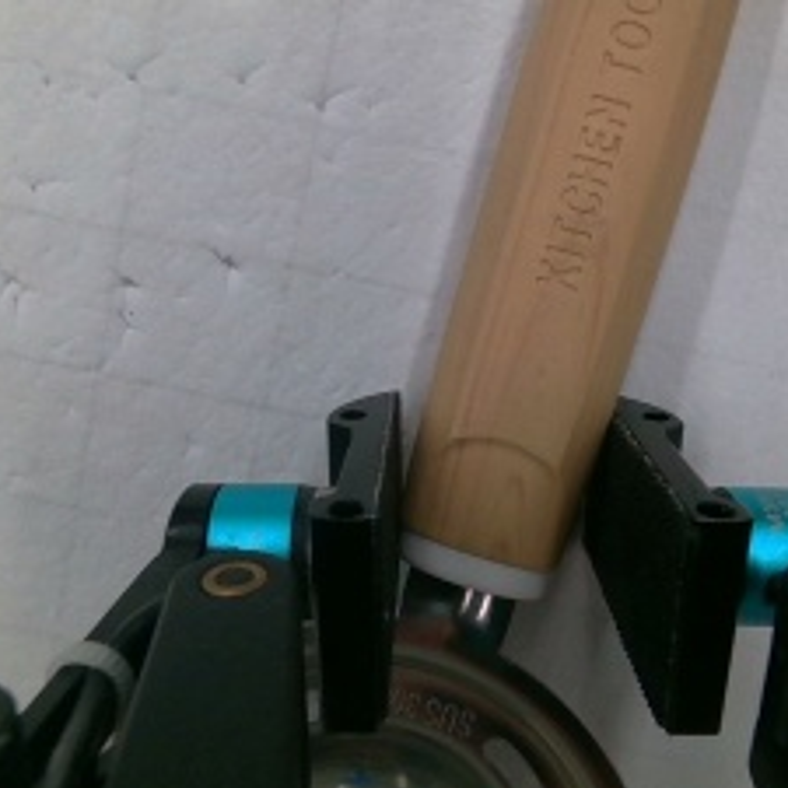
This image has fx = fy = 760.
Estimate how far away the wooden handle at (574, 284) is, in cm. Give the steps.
Physical span ≈ 2.0 cm
Endpoints: (470, 254), (645, 306)
Span in pixels = √((645 − 470)² + (306 − 254)²) = 183 px
Distance = focal length × physical span ÷ span in pixels = 760 × 2.0 ÷ 183 = 8.3 cm
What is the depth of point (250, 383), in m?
0.108
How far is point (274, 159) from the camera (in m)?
0.105
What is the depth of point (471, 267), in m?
0.084
